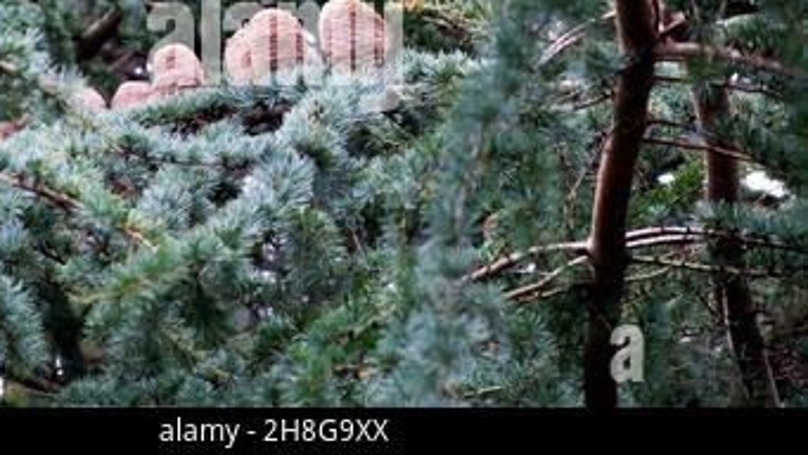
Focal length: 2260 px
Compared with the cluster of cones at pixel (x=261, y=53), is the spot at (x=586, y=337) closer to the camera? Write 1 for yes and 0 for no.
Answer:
1
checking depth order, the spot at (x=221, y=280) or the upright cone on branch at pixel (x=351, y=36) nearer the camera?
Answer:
the spot at (x=221, y=280)
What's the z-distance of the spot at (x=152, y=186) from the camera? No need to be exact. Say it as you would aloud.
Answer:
one hundred ninety-eight centimetres
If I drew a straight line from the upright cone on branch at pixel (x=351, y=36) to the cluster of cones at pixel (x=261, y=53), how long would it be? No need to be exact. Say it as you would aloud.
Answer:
nine centimetres
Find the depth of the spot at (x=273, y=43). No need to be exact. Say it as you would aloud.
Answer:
two hundred twenty centimetres
